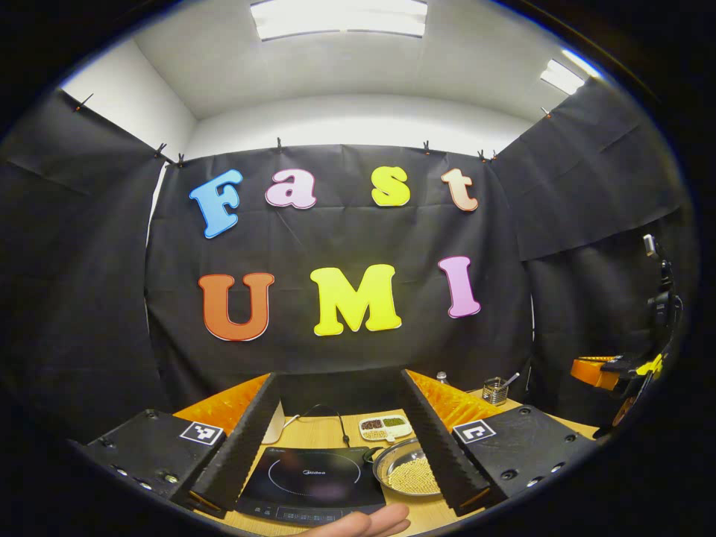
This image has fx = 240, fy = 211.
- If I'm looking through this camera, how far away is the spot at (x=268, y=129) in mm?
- 1213 mm
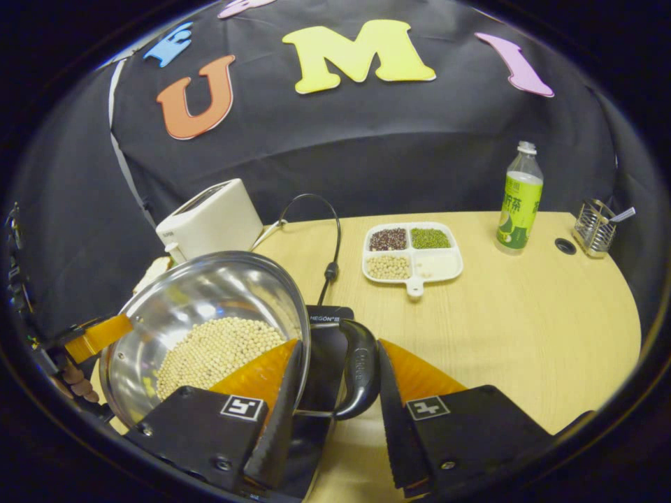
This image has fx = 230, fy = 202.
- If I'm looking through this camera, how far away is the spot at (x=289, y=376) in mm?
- 94 mm
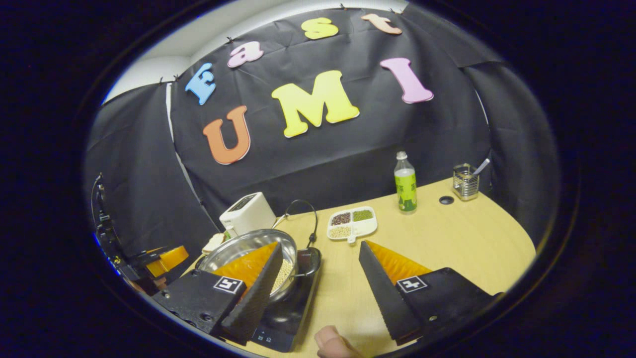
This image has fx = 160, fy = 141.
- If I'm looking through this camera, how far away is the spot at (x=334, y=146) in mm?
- 705 mm
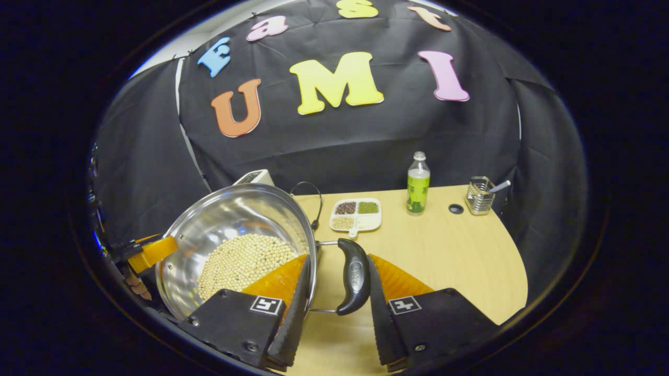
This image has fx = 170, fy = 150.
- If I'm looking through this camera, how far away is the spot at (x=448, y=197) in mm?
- 526 mm
